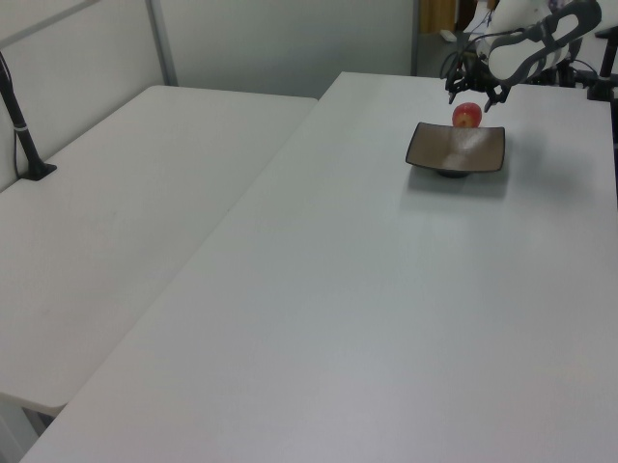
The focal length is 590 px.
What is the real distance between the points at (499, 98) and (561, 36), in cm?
38.1
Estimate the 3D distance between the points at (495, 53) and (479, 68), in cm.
17.7
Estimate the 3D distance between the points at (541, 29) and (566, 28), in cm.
5.0
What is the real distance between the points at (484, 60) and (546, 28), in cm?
24.4
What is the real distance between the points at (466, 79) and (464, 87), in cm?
2.1
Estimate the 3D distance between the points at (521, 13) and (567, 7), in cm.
16.2
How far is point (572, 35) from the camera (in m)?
1.063
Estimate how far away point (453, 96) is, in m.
1.473
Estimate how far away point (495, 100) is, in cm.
145.6
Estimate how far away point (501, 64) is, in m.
1.183
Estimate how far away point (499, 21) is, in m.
1.247
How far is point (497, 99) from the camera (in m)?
1.459
